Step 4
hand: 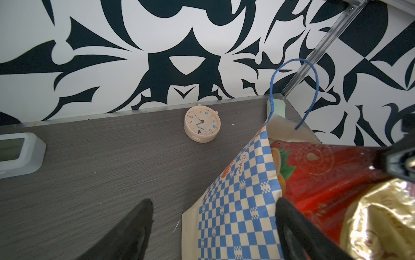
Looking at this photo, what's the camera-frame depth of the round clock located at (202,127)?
Roughly 48.4 centimeters
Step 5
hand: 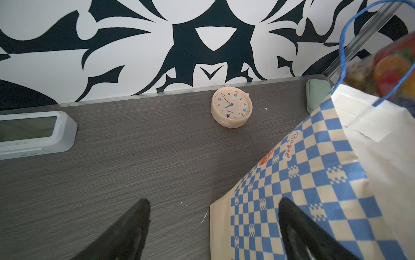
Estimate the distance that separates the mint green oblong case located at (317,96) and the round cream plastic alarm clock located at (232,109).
Roughly 32.2 centimeters
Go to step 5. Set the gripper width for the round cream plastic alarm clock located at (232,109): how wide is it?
Roughly 12.5 centimeters
